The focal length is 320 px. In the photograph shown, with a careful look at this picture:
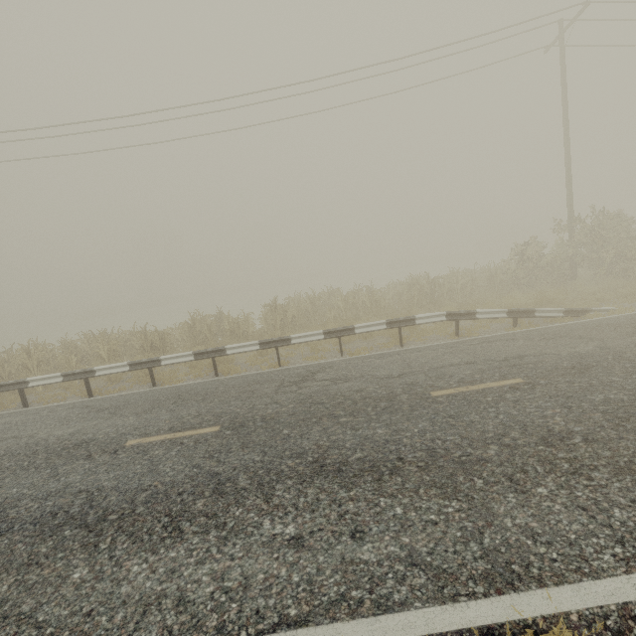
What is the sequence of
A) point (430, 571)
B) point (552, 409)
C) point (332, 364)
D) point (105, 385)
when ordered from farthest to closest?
point (105, 385) > point (332, 364) > point (552, 409) > point (430, 571)

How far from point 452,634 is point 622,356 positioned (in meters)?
6.75

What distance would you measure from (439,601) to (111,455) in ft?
18.2

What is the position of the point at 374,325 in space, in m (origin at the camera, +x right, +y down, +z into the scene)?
(1.77, 0.23, 10.01)

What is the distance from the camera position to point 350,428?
17.4 ft

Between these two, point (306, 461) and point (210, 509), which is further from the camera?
point (306, 461)

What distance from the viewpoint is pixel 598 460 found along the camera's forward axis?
3.80m

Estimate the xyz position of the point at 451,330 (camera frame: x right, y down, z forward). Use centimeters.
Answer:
(485, 45, 1154)

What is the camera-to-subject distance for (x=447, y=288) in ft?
53.4

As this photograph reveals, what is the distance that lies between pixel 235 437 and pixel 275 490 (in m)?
1.72

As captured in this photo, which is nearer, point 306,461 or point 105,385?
point 306,461

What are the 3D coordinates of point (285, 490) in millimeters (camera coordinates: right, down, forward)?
(-417, 2226, 4105)

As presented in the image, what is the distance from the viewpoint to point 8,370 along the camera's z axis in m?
12.5

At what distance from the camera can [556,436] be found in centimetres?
432

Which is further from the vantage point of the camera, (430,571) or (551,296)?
(551,296)

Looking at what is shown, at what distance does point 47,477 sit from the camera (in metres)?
5.25

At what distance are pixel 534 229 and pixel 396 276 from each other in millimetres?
31739

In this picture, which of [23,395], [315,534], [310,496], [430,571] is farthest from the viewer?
[23,395]

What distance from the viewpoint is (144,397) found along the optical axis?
877 centimetres

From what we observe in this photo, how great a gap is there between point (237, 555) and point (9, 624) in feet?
6.88

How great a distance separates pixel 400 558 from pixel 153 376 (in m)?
9.34

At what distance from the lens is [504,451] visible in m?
4.19
